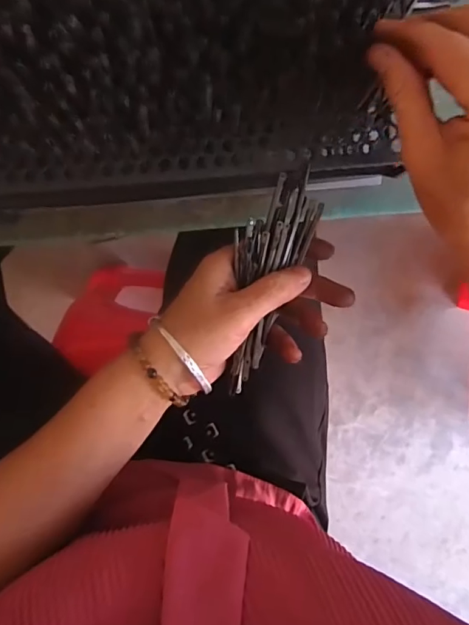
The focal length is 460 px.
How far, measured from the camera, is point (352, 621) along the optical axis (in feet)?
0.748

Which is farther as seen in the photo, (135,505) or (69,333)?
(69,333)

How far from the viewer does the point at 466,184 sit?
223 mm

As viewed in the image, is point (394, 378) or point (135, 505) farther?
point (394, 378)

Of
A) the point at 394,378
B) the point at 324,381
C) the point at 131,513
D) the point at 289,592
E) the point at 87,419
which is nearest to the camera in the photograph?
the point at 289,592

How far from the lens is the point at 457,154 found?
0.222 meters

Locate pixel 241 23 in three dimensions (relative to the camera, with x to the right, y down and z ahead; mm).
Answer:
(4, -163, 258)

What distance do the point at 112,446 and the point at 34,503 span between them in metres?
0.061

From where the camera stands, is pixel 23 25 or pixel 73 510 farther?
pixel 73 510

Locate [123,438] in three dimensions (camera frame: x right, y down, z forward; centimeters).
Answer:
(-7.2, 8.2, 29.8)

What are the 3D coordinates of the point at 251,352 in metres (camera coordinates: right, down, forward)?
(0.011, 0.026, 0.303)

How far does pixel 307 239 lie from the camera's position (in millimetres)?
305

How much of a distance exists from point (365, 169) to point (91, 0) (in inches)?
8.11

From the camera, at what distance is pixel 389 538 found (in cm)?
115.9

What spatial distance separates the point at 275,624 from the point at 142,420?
13.6 centimetres

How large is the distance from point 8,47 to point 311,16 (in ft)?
0.553

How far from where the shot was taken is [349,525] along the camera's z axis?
114.0 cm

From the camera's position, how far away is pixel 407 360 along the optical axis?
105.1 cm

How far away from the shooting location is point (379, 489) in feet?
3.687

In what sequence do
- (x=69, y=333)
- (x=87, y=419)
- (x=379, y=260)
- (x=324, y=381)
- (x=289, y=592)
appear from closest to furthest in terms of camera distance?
(x=289, y=592)
(x=87, y=419)
(x=324, y=381)
(x=69, y=333)
(x=379, y=260)

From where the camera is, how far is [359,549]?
1152mm

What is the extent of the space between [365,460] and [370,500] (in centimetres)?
11.1

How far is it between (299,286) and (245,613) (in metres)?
0.184
